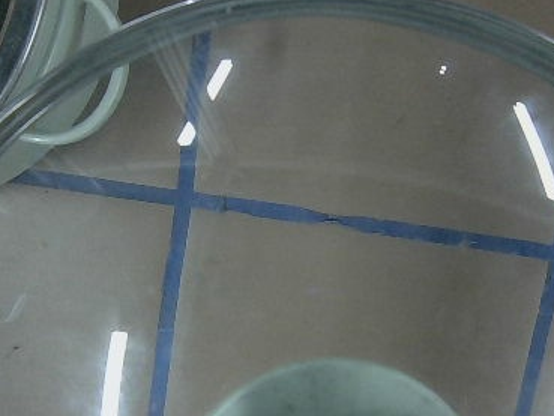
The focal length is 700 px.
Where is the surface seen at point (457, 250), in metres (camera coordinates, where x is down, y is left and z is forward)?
(0.026, -0.112, 0.433)

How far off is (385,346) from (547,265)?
113 mm

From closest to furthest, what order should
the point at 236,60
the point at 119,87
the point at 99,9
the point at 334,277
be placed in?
1. the point at 99,9
2. the point at 119,87
3. the point at 236,60
4. the point at 334,277

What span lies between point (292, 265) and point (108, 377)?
0.14m

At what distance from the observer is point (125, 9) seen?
415 mm

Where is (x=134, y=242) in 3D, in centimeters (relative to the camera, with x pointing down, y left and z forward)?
(2.1, 8.8, 43.0)

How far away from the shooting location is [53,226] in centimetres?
42.5

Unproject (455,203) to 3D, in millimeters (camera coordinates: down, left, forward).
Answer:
(-3, -110, 430)

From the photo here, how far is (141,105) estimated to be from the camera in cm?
41.6

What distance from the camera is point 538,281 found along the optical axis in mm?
436

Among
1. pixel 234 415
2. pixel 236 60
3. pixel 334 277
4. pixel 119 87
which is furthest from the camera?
pixel 334 277

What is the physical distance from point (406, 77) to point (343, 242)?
0.343 feet

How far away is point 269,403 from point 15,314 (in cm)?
31.7

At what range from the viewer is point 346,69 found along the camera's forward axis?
1.346 ft

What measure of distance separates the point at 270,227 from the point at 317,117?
0.07 metres

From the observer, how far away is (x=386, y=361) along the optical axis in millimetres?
441

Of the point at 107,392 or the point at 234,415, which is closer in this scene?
the point at 234,415

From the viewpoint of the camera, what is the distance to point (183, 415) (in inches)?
17.41

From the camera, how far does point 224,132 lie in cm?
42.2

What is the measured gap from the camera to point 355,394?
147mm

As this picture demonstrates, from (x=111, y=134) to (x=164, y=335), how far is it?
0.13 meters

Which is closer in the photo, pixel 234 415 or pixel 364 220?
pixel 234 415
